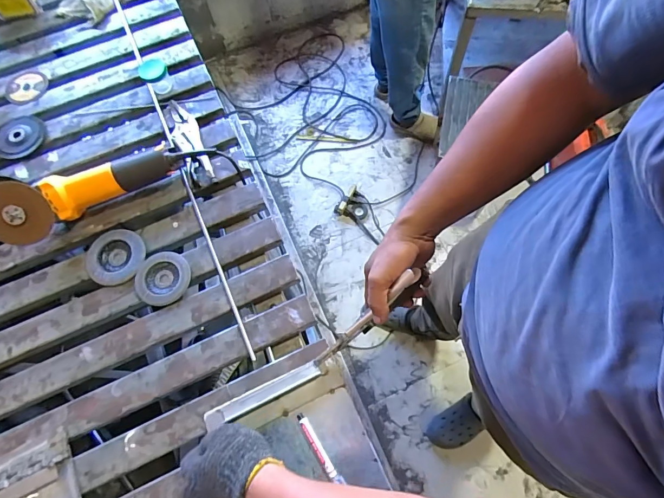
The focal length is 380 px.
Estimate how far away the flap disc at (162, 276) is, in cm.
60.8
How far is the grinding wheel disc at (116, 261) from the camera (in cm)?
62.2
